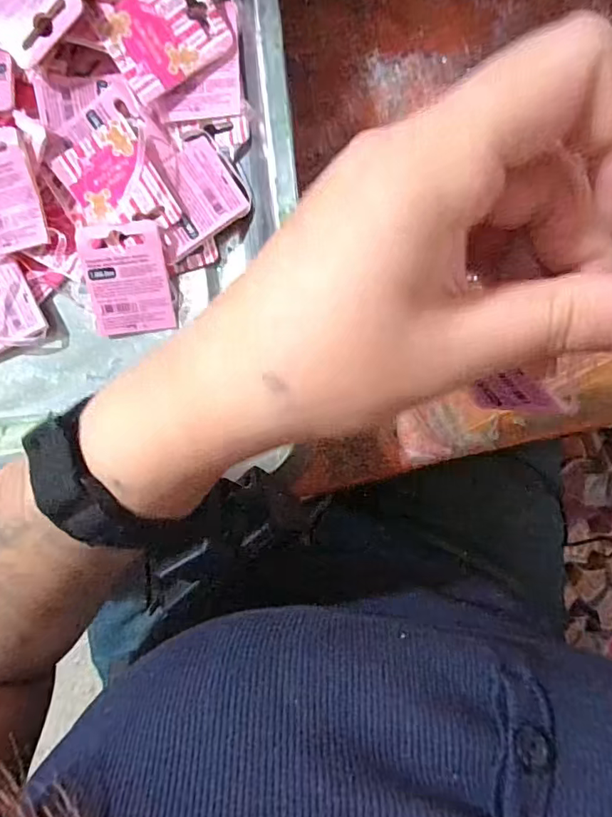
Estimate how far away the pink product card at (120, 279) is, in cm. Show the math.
Edge pixels: (114, 225), (136, 334)
True size ≈ 6.3 cm
Apparent size = √((136 - 114)² + (334 - 225)²) = 111 px
Focal length ≈ 510 px
Distance from the camera = focal length × true size / apparent size = 510 × 6.3 / 111 = 28.9 cm
